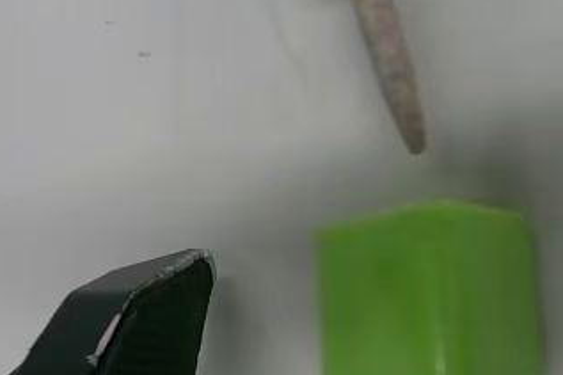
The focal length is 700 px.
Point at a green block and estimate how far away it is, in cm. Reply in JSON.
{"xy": [427, 287], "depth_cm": 8.1}
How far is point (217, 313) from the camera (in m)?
0.11
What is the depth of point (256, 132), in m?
0.11
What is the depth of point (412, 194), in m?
0.11
